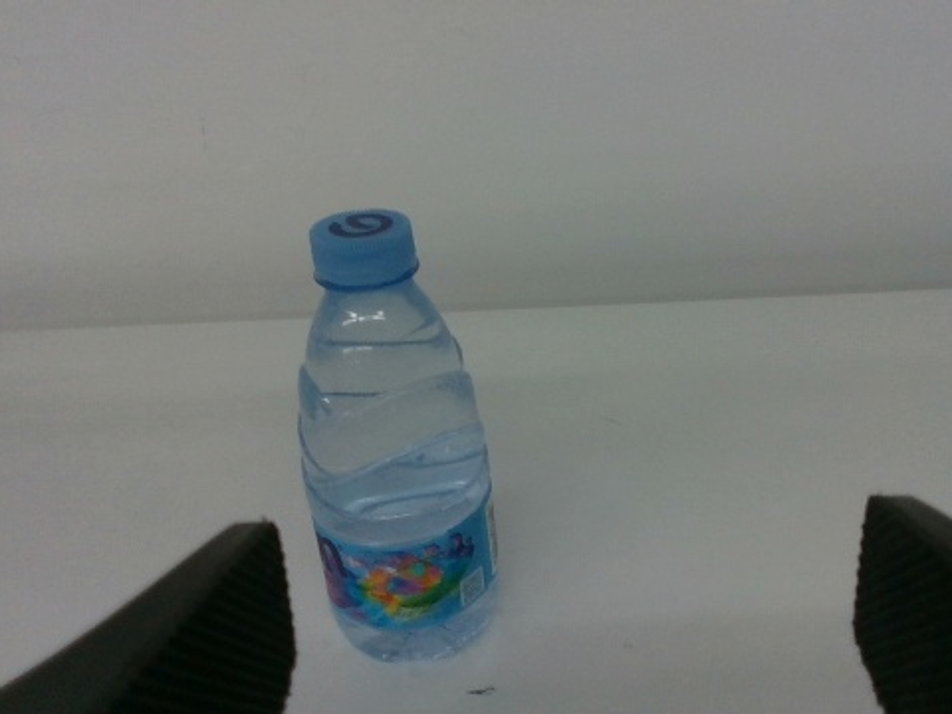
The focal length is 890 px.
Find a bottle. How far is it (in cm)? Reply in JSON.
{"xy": [397, 486], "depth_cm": 29.2}
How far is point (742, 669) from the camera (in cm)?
32.2
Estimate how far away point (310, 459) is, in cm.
29.8
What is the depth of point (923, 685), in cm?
9.7
